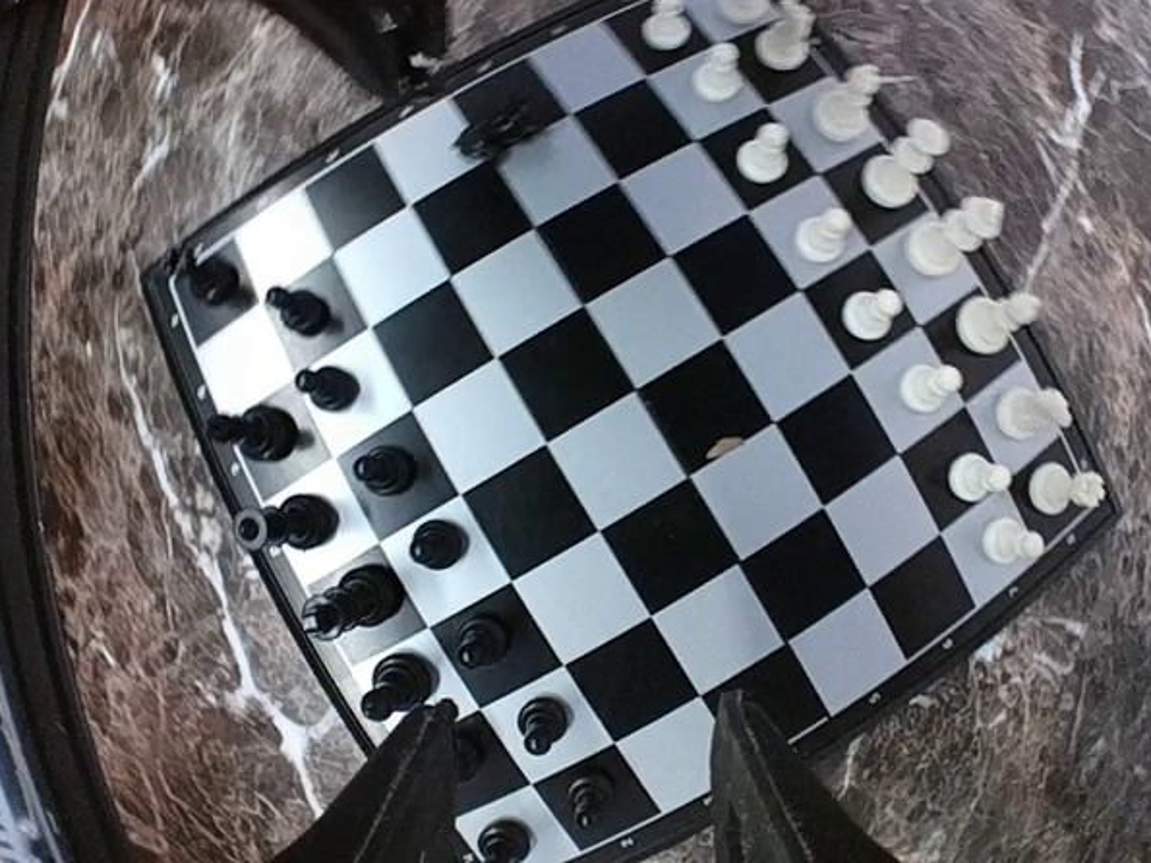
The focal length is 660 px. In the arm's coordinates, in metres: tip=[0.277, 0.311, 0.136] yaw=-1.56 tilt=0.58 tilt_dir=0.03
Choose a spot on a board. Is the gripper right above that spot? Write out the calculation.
Board: pixel (691, 484)
Where the gripper would land: (590, 612)
Offset right in the image ~ 0.032 m
Offset up in the image ~ 0.040 m
Image right, in the arm's axes = (cos(yaw), sin(yaw)) = (cos(-1.56), sin(-1.56)) = (0.011, -1.000)
Image up, in the arm's axes = (-sin(yaw), cos(yaw)) = (1.000, 0.011)
Move = offset right * image right + offset up * image up = 0.032 * (0.011, -1.000) + 0.040 * (1.000, 0.011) = (0.040, -0.032) m
Target = tip + move = (0.277, 0.311) + (0.040, -0.032) = (0.317, 0.279) m
Length of the move = sqrt(0.040**2 + (-0.032)**2) = 0.051 m
Lined up (within 0.02 m)? 0.051 >= 0.02, so no
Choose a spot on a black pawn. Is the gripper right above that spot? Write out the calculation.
Black pawn: pixel (331, 387)
Where the gripper would land: (590, 612)
Offset right in the image ~ -0.081 m
Offset up in the image ~ 0.070 m
Image right, in the arm's axes = (cos(yaw), sin(yaw)) = (cos(-1.56), sin(-1.56)) = (0.011, -1.000)
Image up, in the arm's axes = (-sin(yaw), cos(yaw)) = (1.000, 0.011)
Move = offset right * image right + offset up * image up = -0.081 * (0.011, -1.000) + 0.070 * (1.000, 0.011) = (0.069, 0.082) m
Target = tip + move = (0.277, 0.311) + (0.069, 0.082) = (0.346, 0.393) m
Length of the move = sqrt(0.069**2 + 0.082**2) = 0.107 m
Lined up (within 0.02 m)? 0.107 >= 0.02, so no
